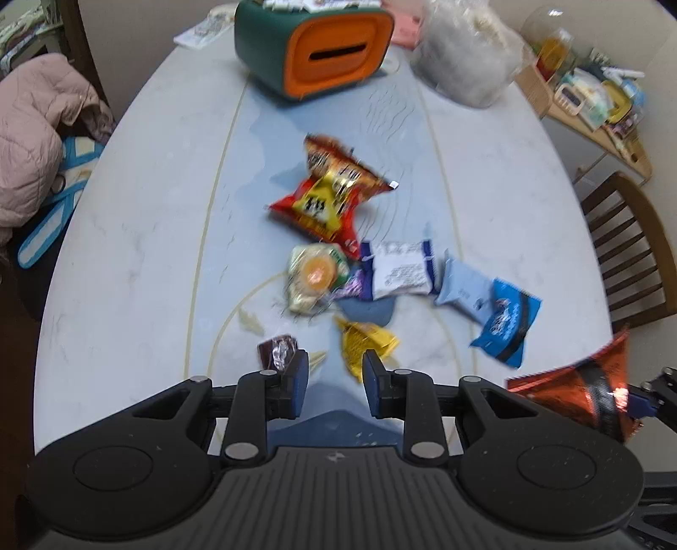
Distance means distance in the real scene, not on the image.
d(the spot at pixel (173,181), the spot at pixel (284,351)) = 9 inches.
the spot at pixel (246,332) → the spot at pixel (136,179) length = 9 inches.
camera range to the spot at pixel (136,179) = 13 inches.
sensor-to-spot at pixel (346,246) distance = 12 inches.
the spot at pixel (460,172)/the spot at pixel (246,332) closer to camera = The spot at pixel (246,332).
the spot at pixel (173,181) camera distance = 13 inches.
